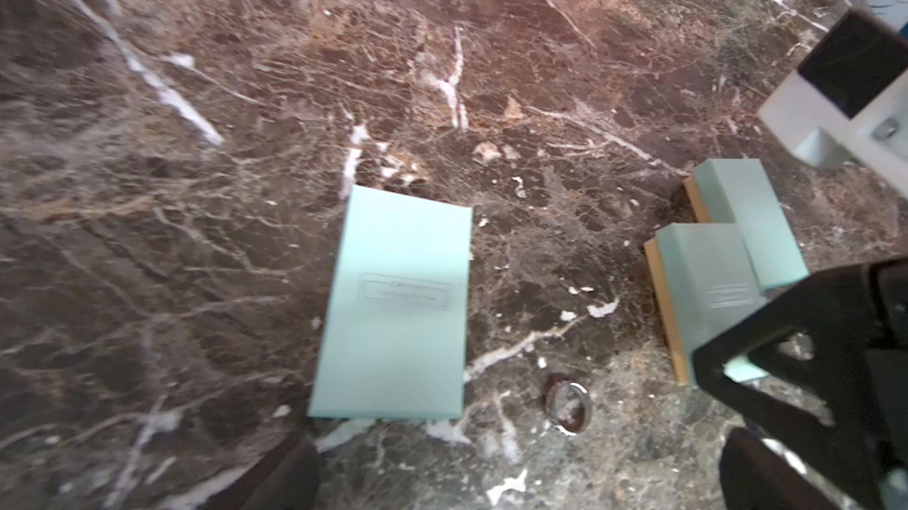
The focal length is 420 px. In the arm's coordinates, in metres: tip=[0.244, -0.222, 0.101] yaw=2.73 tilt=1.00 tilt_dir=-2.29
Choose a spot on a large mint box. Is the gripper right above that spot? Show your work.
Large mint box: pixel (392, 343)
Where the gripper would land: (420, 445)
Offset right in the image ≈ -0.021 m
Offset up in the image ≈ 0.030 m
Image right, in the arm's axes = (cos(yaw), sin(yaw)) = (cos(2.73), sin(2.73)) = (-0.916, 0.400)
Image up, in the arm's axes = (-sin(yaw), cos(yaw)) = (-0.400, -0.916)
Move = offset right * image right + offset up * image up = -0.021 * (-0.916, 0.400) + 0.030 * (-0.400, -0.916) = (0.007, -0.036) m
Target = tip + move = (0.244, -0.222) + (0.007, -0.036) = (0.251, -0.258) m
Distance to move = sqrt(0.007^2 + (-0.036)^2) = 0.037 m
Lined up (within 0.02 m)? 0.037 >= 0.02, so no
